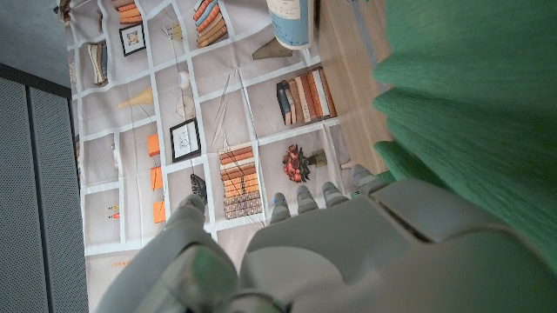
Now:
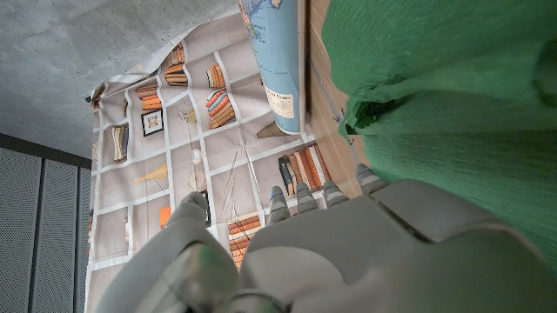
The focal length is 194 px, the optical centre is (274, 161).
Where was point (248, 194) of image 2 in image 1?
[241, 123]
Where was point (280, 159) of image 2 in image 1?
[278, 85]
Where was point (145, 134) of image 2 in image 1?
[126, 53]
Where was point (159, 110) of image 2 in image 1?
[140, 24]
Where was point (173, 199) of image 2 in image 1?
[161, 127]
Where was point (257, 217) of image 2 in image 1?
[250, 148]
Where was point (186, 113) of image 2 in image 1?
[171, 28]
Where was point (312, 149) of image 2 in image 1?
[315, 73]
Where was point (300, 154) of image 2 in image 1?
[302, 79]
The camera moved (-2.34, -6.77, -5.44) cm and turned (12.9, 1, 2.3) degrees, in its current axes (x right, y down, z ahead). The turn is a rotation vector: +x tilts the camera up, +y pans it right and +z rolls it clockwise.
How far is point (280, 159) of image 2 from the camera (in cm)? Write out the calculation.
In image 1: (278, 85)
Lens distortion: small, but non-square pixels can throw off triangulation
Depth by eye ≈ 64.6 cm
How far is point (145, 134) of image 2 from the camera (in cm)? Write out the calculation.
In image 1: (126, 53)
Lens distortion: small, but non-square pixels can throw off triangulation
Depth by eye ≈ 79.8 cm
